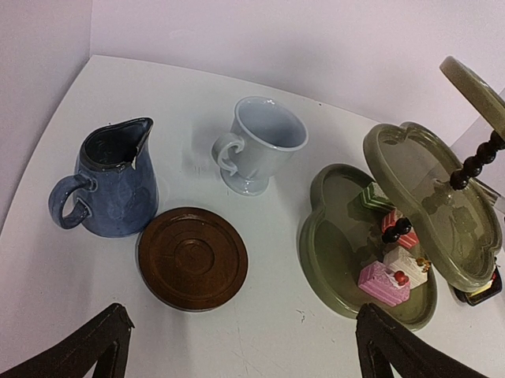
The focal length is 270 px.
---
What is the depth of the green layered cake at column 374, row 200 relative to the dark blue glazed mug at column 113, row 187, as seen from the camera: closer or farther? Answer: farther
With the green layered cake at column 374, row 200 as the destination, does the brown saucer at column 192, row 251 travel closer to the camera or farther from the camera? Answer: farther
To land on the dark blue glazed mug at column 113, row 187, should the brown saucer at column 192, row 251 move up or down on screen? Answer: up
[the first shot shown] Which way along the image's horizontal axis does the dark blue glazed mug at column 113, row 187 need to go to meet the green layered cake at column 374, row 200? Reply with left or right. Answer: right
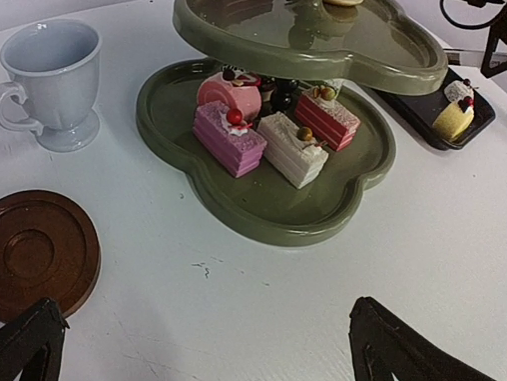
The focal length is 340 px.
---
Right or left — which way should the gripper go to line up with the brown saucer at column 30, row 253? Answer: left
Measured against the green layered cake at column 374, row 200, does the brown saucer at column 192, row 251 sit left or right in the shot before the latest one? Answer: left
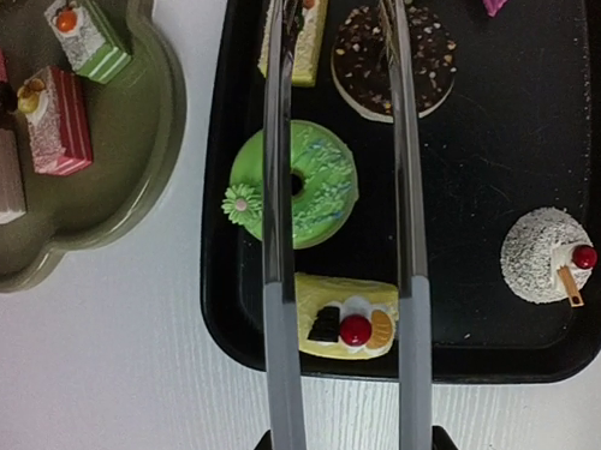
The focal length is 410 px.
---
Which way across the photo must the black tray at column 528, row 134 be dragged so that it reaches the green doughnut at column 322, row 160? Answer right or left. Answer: left
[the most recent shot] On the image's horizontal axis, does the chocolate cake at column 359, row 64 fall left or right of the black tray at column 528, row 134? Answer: left
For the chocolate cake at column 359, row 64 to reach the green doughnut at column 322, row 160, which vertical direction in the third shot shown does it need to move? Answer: down
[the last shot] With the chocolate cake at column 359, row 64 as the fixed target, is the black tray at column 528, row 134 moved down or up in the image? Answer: up
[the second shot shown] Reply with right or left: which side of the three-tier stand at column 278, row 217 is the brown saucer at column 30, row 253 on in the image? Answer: left
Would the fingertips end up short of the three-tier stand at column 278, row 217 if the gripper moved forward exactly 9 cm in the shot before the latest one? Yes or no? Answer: yes
